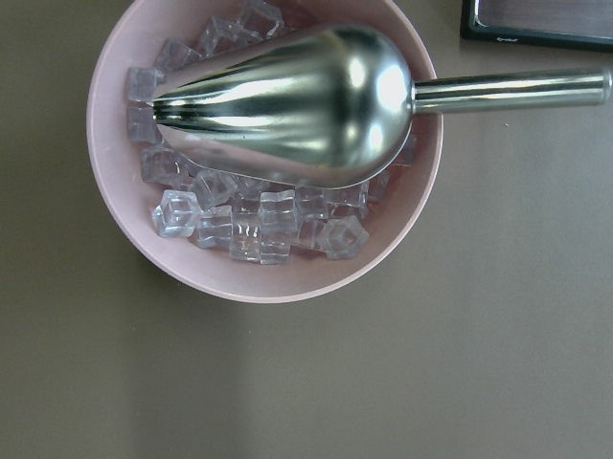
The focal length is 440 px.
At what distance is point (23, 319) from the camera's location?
347mm

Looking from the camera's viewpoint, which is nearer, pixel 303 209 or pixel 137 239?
pixel 137 239

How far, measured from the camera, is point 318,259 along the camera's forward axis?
0.300m

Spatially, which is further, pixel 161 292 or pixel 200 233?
pixel 161 292

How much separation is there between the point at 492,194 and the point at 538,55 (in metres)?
0.117

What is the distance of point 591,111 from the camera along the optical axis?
356mm

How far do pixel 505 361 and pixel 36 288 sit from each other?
0.379 m

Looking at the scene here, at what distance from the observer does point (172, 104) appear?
25.7cm

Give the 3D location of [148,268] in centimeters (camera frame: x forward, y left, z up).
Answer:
(34.9, 12.5, -3.2)

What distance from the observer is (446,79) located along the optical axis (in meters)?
0.239

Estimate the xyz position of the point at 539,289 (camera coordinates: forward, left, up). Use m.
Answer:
(0.360, -0.189, -0.050)

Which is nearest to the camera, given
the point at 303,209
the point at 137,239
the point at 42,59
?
the point at 137,239

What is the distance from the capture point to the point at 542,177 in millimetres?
356

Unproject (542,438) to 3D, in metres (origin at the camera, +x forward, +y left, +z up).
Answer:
(0.365, -0.194, -0.174)

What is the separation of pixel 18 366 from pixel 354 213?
0.290 metres

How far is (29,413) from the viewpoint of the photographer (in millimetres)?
350

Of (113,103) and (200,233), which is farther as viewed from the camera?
(200,233)

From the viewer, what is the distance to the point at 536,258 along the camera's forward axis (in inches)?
14.12

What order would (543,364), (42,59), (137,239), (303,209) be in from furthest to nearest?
(543,364)
(42,59)
(303,209)
(137,239)

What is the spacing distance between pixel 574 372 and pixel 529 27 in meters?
0.281

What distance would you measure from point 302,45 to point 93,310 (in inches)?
10.12

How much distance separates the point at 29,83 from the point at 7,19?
5.1 cm

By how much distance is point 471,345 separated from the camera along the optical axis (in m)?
0.360
